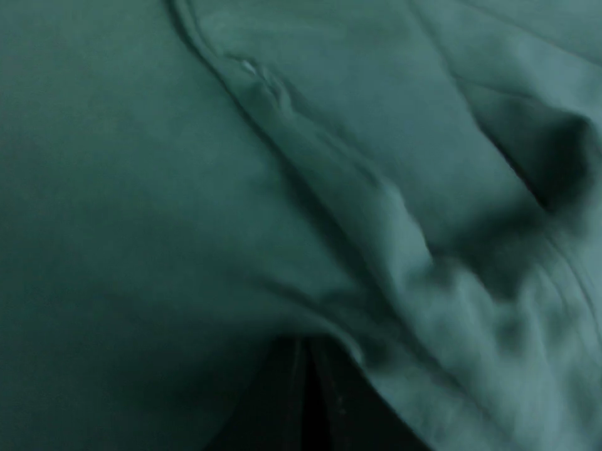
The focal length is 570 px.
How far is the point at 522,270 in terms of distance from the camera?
4.94 inches

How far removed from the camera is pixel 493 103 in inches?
5.35

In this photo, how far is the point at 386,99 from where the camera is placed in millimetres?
130

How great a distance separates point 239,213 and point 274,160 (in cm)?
1.4

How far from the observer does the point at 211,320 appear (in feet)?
0.382

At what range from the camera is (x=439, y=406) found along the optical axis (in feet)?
0.398

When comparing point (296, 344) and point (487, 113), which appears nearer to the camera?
point (296, 344)

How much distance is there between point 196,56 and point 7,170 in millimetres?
46

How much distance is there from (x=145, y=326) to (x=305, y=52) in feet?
0.227

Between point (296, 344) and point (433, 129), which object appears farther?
point (433, 129)

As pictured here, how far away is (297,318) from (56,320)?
0.048 meters

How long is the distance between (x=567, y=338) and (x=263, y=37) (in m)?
0.094

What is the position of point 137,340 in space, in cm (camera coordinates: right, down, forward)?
(-3.3, 2.3, 11.4)

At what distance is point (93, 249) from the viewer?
4.51 inches

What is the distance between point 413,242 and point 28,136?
0.083 meters

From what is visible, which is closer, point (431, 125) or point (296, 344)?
point (296, 344)

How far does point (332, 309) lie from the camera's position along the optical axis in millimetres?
120

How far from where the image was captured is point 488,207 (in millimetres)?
131

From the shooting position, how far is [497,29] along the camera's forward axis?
13.7 cm

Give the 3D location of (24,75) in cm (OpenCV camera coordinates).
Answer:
(-5.6, -3.1, 11.6)

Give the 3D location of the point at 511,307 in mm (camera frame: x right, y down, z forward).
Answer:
(45, 18, 123)
